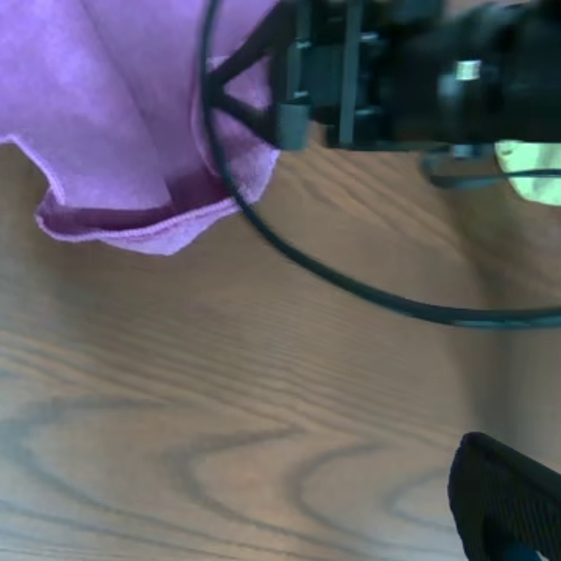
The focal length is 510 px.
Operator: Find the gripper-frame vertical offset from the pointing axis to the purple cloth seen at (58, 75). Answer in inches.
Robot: up: 1.9 in
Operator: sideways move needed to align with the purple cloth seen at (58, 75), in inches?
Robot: left: 3.7 in
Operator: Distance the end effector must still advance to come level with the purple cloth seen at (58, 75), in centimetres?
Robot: 26.7 cm
